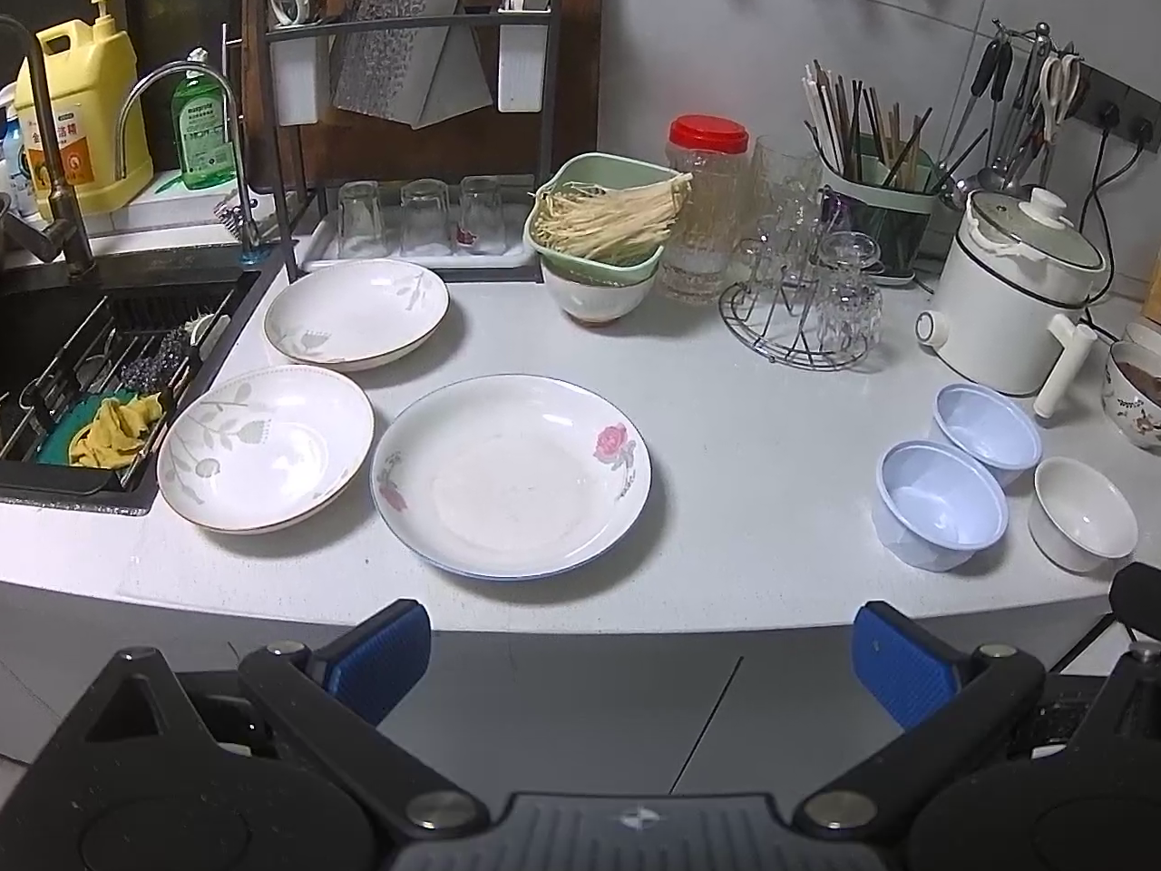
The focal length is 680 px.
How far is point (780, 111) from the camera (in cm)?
76.7
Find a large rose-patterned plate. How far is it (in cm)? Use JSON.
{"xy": [513, 475], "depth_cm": 51.5}
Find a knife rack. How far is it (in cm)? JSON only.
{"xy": [521, 65], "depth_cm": 56.9}
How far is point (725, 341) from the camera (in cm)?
69.3
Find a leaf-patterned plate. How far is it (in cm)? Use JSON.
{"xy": [266, 448], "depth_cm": 50.3}
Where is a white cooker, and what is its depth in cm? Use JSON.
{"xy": [1012, 308], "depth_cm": 62.5}
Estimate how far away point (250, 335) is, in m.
0.61
